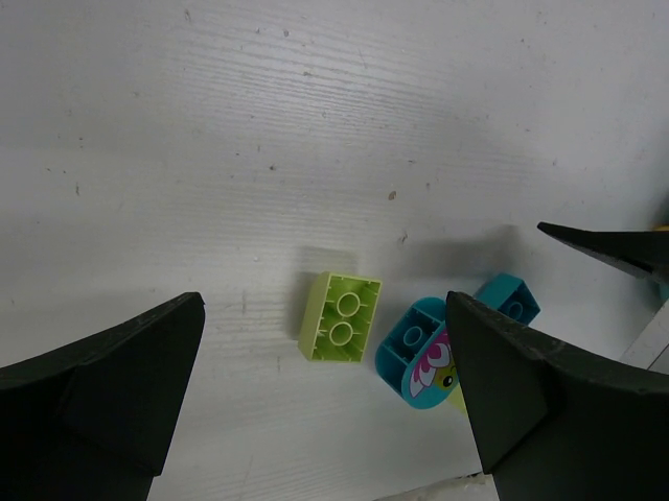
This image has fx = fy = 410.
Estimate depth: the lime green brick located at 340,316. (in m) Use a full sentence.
The lime green brick located at 340,316 sits 0.214 metres from the camera.
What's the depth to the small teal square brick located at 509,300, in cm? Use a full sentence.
From where the picture was taken, the small teal square brick located at 509,300 is about 26.2 centimetres away.
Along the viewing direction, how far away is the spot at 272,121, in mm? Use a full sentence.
Relative to the camera, the spot at 272,121 sits at a depth of 196 millimetres.
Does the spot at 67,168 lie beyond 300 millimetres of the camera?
No
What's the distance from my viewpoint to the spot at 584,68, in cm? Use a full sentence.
The estimated depth of the spot at 584,68 from the camera is 27.1 centimetres.
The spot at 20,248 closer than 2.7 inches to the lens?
No
